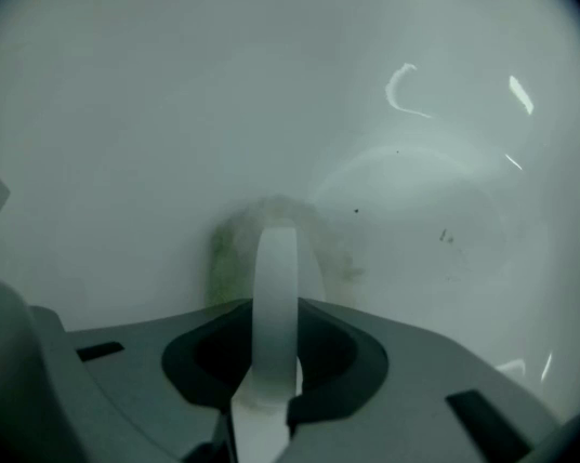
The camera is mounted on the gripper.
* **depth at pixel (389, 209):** 167 mm
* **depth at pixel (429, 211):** 165 mm
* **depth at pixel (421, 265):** 158 mm
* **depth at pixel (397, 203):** 168 mm
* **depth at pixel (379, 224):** 166 mm
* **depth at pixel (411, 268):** 159 mm
